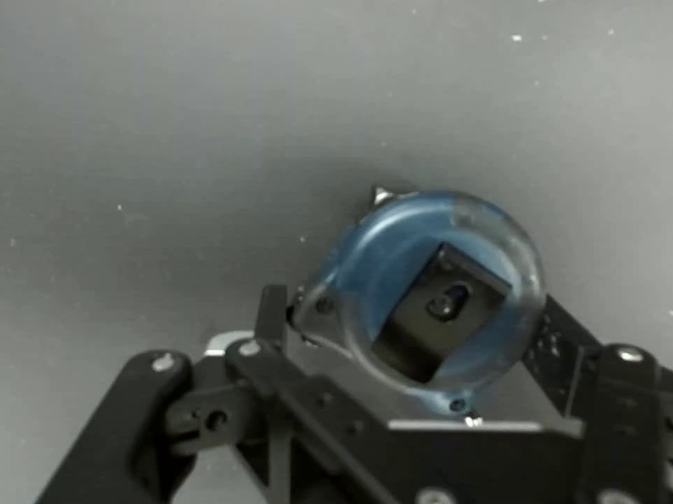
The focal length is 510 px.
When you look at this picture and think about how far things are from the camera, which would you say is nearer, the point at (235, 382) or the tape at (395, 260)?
The point at (235, 382).
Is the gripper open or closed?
The gripper is open, with its fingers spread apart on either side of the round object.
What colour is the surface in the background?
Grey
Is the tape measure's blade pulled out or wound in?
The blade looks wound in, with no long strip extending from the case.
